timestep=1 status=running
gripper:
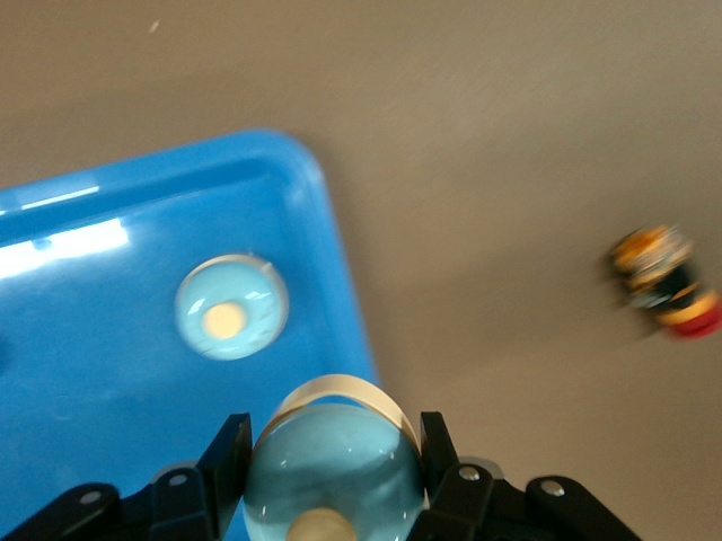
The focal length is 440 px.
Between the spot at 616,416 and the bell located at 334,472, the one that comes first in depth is the bell located at 334,472.
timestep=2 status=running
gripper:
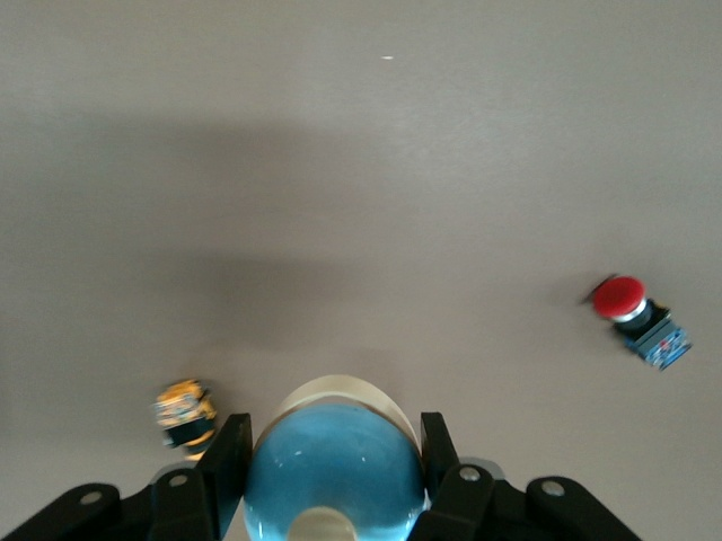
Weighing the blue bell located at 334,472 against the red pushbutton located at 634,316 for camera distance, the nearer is the blue bell.
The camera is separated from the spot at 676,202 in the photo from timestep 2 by 33.8 cm.
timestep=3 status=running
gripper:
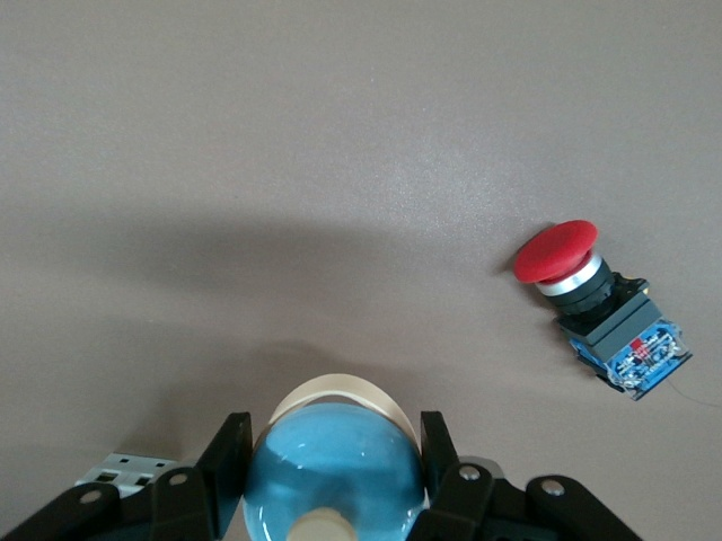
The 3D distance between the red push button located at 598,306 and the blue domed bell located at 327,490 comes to 13.6 cm.
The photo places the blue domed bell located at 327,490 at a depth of 12.2 cm.
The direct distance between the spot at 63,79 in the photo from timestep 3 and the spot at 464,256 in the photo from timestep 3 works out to 19.9 cm.
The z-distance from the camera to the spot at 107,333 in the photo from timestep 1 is 27.1 cm.
